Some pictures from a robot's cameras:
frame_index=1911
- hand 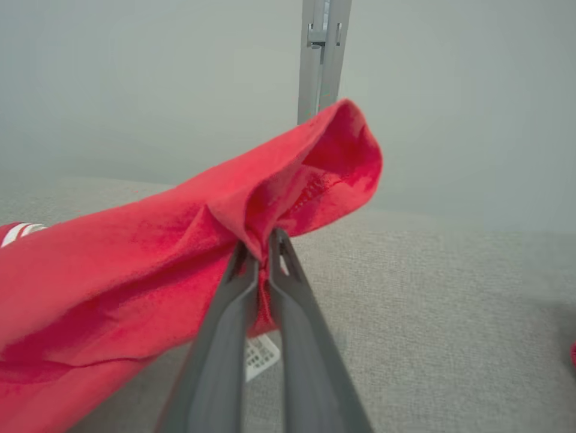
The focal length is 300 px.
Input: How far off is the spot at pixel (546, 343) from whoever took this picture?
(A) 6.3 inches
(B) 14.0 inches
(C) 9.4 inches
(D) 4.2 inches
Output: C
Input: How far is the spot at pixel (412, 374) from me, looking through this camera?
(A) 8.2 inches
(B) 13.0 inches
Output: A
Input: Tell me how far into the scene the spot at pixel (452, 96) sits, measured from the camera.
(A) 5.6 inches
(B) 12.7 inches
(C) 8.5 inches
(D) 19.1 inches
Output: D
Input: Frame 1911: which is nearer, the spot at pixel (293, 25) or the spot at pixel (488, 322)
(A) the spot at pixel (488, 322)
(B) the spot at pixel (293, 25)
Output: A
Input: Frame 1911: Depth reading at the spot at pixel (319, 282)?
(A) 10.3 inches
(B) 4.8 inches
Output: A
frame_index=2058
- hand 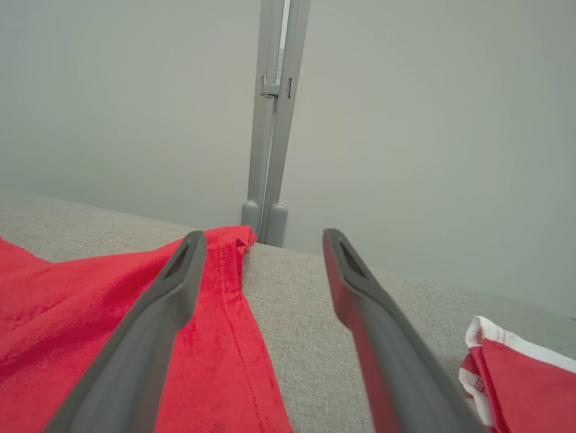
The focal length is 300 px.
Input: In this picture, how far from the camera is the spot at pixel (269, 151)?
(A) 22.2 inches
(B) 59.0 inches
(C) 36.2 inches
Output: A
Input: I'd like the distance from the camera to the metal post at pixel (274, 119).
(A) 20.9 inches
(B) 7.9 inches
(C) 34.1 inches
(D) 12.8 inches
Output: A
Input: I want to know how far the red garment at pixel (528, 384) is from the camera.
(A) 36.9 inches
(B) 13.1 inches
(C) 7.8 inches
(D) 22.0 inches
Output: C
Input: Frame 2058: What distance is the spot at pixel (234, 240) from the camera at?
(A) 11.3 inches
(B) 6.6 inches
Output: A
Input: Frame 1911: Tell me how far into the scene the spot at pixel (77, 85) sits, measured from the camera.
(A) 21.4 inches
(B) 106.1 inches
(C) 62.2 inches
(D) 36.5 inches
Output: A
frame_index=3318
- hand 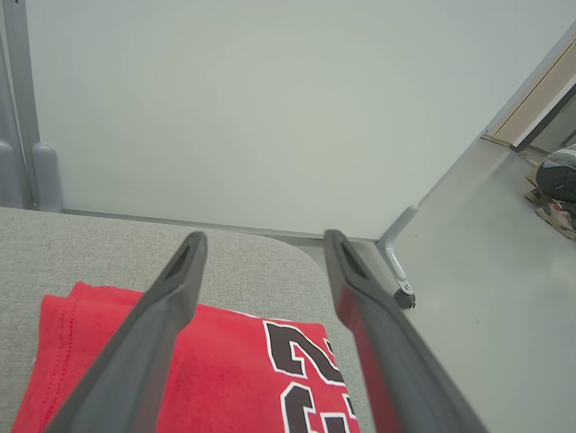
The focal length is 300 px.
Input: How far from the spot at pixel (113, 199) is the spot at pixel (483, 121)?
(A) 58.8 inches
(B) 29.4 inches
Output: B
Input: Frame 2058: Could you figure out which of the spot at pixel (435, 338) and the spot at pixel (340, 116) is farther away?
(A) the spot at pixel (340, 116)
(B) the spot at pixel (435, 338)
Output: A
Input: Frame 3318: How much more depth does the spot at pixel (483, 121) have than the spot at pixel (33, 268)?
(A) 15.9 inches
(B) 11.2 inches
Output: A
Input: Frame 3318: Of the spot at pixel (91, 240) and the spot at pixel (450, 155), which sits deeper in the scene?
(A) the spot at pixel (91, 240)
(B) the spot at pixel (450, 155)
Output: B
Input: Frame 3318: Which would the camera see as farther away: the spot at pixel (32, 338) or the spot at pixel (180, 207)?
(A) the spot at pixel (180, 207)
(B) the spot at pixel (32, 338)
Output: A
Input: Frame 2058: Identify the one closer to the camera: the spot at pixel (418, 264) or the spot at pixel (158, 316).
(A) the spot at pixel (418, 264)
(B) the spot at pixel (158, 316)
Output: B
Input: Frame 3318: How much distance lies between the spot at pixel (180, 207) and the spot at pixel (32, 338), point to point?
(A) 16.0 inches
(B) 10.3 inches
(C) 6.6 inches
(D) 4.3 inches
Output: A
